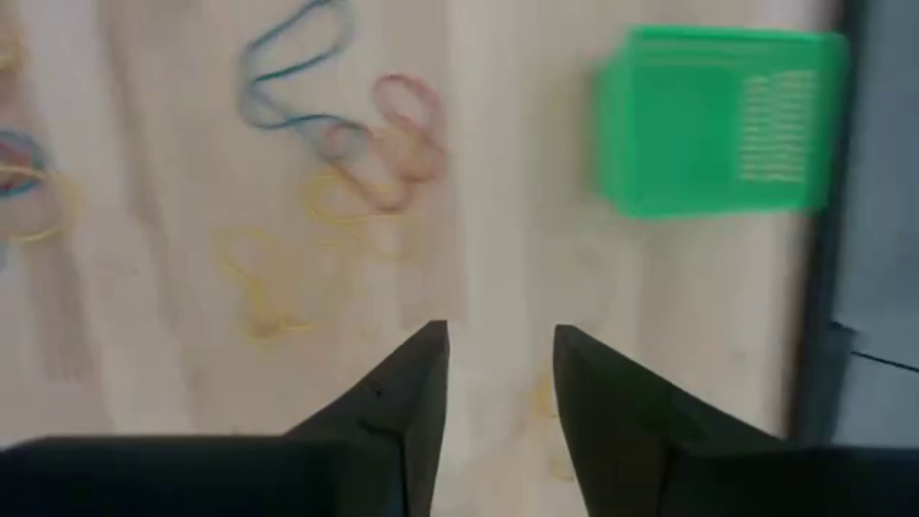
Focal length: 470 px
Operator: How far apart are the jaw tips and the green basket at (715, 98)?
A: 48.9 cm
B: 15.5 cm
C: 22.7 cm
D: 33.3 cm
Robot: D
